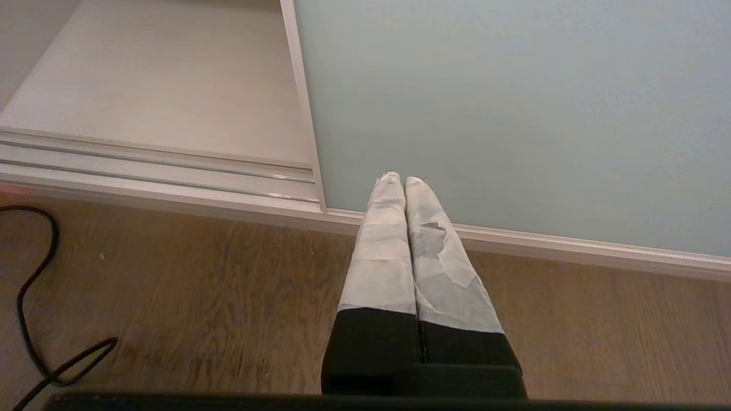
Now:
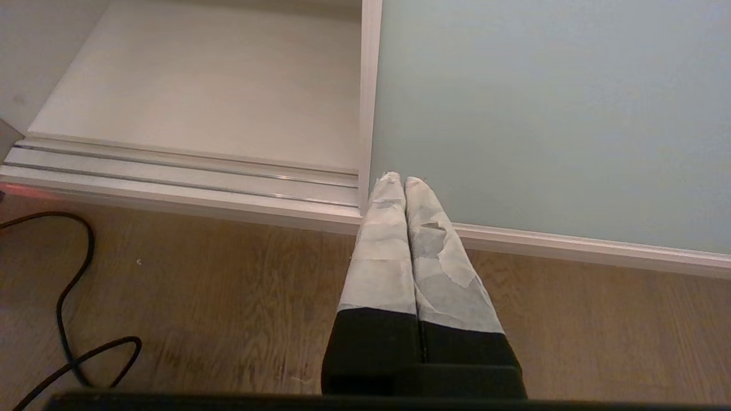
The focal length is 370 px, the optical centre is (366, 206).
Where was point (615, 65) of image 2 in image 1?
[537, 56]
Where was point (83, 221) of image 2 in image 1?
[48, 215]
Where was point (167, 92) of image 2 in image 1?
[136, 88]
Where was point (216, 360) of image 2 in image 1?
[173, 354]
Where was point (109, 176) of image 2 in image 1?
[73, 171]
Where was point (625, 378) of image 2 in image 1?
[585, 376]
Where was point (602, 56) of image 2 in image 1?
[521, 47]
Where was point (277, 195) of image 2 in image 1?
[240, 190]
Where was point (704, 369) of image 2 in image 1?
[664, 367]
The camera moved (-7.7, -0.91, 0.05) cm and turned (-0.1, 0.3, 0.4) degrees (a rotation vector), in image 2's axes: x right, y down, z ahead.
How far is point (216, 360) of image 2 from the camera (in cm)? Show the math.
Same point in image 1: (173, 354)
Lens distortion: small
Corrected for the turn = (173, 354) rotated by (0.1, -0.3, -0.4) degrees = (172, 355)
Shift in x = 172 - 216 = -44 px
Pixels from centre = 172 - 366 = -194 px
Depth = (focal length * move right - pixels from centre * move ahead) / shift = (370 * (-7.7) - (-194) * 0.05) / (-44) = (-2849 - (-9.7)) / (-44) = -2839.3 / (-44) = 64.5 cm
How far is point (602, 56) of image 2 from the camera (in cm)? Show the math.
Same point in image 1: (521, 47)
Lens distortion: small
Corrected for the turn = (521, 47) rotated by (0.1, -0.3, -0.4) degrees = (518, 46)
Shift in x = 518 - 602 = -84 px
Pixels from centre = 518 - 366 = 152 px
Depth = (focal length * move right - pixels from centre * move ahead) / shift = (370 * (-7.7) - 152 * 0.05) / (-84) = (-2849 - 7.6) / (-84) = -2856.6 / (-84) = 34.0 cm
